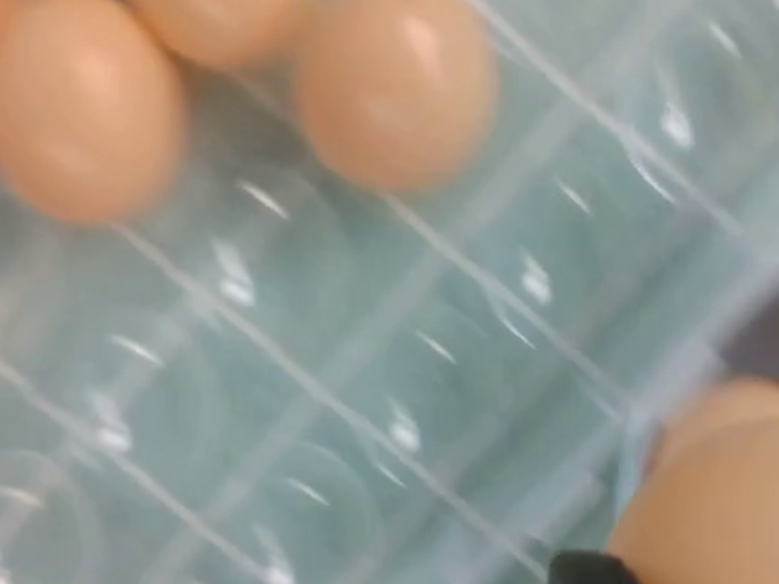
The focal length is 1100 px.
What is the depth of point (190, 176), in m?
0.27
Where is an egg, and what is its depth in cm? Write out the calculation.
Pixel: (396, 70)
Endpoints: (296, 77), (495, 77)
Size in the image = 495 − 296 = 199 px
Real size ≈ 4.2 cm
Depth = focal length × real size ÷ size in the image = 1100 × 4.2 ÷ 199 = 23.2 cm
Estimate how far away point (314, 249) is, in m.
0.27
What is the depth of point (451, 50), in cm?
22.2
